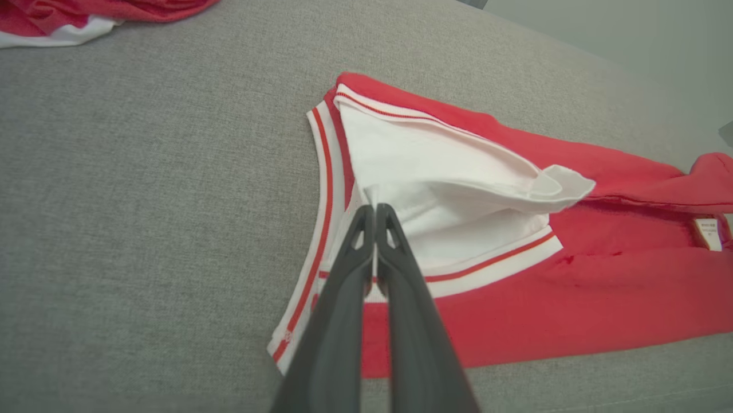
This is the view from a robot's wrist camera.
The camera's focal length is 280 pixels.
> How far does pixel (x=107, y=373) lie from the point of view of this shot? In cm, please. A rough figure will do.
12 cm.
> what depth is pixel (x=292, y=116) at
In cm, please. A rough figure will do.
Somewhere near 19 cm.
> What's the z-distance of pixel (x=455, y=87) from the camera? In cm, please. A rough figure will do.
25 cm, roughly.
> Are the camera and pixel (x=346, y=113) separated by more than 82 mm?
Yes
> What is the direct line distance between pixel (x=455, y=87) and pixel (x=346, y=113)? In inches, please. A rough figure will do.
Approximately 5 in.
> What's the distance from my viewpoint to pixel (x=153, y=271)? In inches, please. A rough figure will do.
Depth: 5 in.
